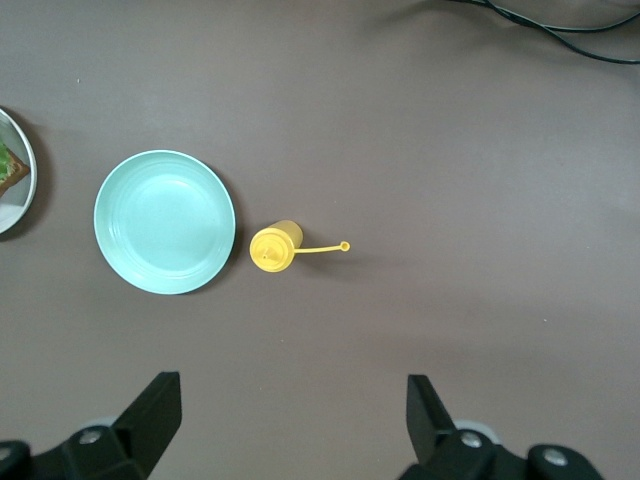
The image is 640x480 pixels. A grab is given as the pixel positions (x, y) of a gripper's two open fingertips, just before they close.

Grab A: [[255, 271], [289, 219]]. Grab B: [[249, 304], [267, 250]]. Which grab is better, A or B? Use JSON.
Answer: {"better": "A", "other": "finger_hits_object"}

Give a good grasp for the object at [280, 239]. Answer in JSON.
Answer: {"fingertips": [[271, 278], [296, 225]]}

